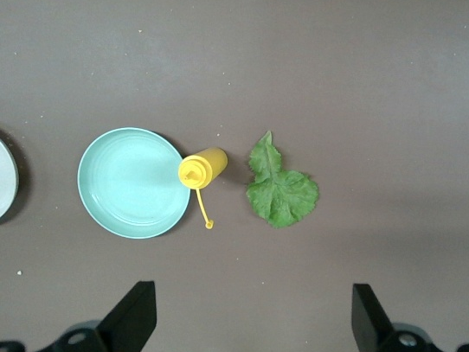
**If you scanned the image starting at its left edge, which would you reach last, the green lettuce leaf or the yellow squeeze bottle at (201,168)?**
the green lettuce leaf

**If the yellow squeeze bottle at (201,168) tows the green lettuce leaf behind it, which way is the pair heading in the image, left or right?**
left

